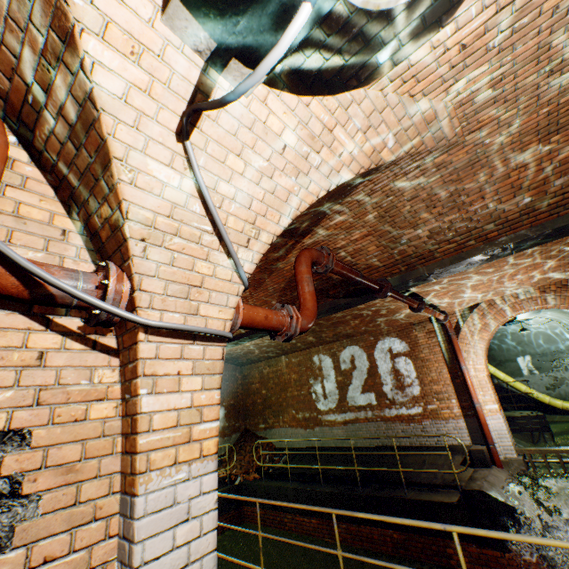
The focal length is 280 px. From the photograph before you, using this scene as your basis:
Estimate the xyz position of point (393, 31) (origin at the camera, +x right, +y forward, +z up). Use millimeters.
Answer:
(683, 1785, 1587)

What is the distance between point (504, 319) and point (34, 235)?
10410 mm

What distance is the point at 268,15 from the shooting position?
1.42m

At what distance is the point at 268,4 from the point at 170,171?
96 cm

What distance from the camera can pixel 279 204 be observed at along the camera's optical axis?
7.53 ft

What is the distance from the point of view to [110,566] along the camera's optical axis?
138 cm

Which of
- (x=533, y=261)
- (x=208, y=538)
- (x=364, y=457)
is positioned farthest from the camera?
(x=364, y=457)

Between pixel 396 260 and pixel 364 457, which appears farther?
pixel 364 457

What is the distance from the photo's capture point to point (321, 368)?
464 inches

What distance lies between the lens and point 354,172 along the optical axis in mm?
2648

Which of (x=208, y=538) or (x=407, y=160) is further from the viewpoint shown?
(x=407, y=160)

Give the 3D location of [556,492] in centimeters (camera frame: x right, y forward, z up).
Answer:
(593, 621, -453)

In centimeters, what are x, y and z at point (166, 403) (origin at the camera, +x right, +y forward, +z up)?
(-66, 161, -67)

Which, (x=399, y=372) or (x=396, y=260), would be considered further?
(x=399, y=372)

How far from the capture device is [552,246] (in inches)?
235

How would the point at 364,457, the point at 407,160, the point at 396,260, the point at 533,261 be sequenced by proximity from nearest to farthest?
1. the point at 407,160
2. the point at 396,260
3. the point at 533,261
4. the point at 364,457

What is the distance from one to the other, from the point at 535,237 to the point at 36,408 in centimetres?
592

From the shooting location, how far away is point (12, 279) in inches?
52.1

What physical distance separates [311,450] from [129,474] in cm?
1137

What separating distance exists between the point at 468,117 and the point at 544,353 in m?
17.1

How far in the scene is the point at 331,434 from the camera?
35.8 feet

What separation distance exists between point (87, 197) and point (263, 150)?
1.16 metres

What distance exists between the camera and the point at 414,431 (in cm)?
906
